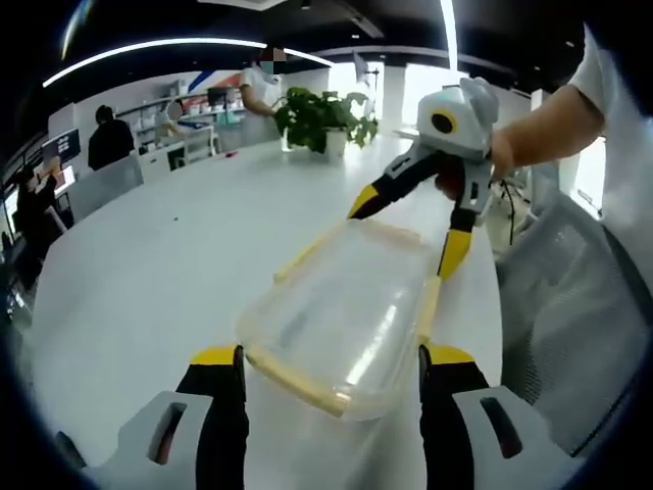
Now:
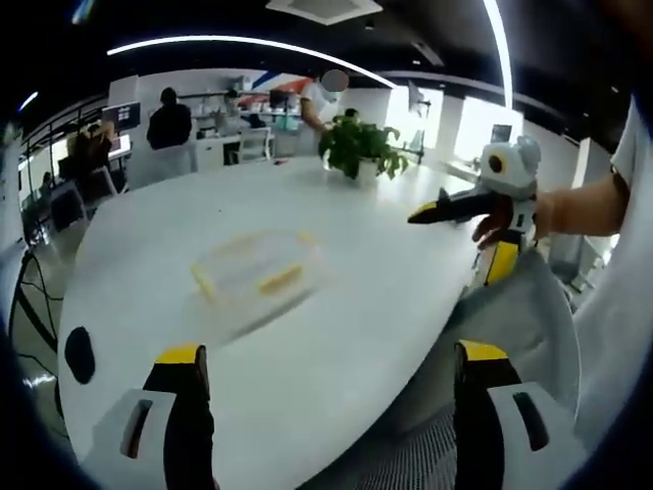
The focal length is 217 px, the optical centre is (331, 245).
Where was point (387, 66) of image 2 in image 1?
[324, 46]
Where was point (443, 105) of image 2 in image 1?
[385, 76]
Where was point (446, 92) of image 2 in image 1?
[387, 62]
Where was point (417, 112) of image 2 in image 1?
[365, 83]
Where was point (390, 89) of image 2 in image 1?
[328, 68]
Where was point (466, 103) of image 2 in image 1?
[409, 71]
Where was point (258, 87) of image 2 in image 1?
[194, 89]
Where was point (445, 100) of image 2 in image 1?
[386, 71]
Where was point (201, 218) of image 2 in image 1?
[155, 234]
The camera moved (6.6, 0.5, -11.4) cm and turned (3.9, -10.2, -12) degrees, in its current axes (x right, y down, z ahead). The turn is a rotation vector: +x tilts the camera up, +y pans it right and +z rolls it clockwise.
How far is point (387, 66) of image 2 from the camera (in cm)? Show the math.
Match in image 1: (324, 46)
Lens distortion: too large to triangulate
Estimated depth ≈ 372.1 cm
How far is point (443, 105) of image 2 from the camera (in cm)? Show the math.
Match in image 1: (385, 76)
Lens distortion: too large to triangulate
Estimated depth ≈ 399.2 cm
